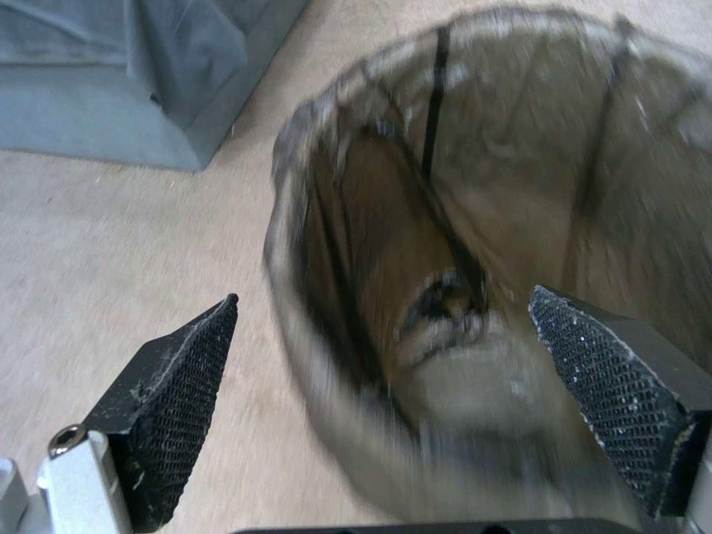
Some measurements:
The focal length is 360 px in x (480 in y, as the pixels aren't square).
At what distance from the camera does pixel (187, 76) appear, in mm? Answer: roughly 554mm
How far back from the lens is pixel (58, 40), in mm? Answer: roughly 539mm
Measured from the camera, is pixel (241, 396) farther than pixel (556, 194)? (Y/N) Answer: Y
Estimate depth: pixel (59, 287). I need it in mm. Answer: roughly 611mm
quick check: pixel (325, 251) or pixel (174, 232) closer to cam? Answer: pixel (325, 251)
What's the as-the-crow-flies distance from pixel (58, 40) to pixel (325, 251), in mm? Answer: roughly 574mm
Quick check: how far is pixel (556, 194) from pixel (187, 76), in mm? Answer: roughly 529mm
